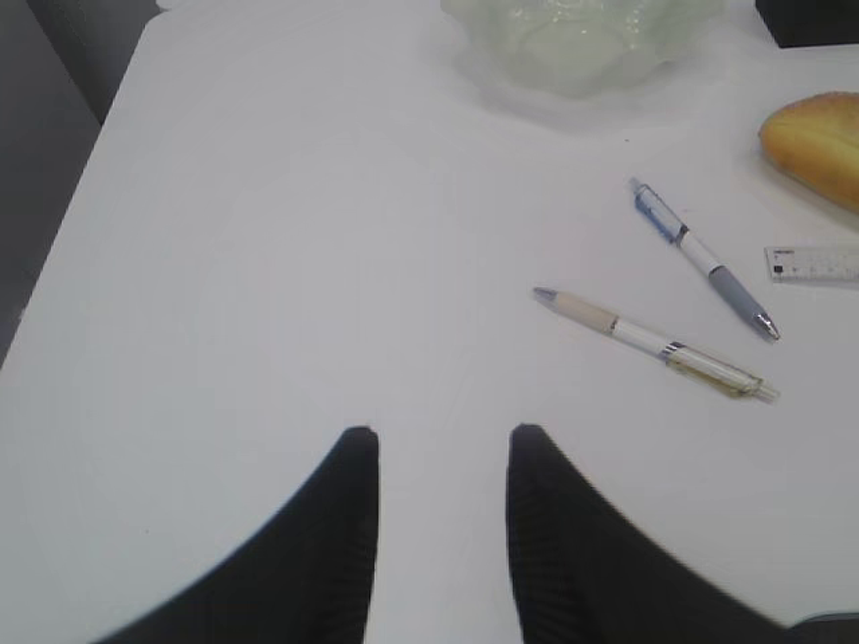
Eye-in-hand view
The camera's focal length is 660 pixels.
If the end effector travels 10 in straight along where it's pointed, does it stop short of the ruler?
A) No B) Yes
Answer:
B) Yes
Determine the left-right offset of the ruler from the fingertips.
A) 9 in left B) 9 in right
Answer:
B) 9 in right
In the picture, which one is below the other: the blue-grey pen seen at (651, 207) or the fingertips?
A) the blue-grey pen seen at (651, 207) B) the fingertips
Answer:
B) the fingertips
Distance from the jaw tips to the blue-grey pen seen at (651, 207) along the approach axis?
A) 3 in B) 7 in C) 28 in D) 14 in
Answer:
D) 14 in
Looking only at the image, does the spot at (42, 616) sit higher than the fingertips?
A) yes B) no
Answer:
B) no
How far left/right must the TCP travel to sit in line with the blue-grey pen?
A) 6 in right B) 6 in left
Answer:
A) 6 in right
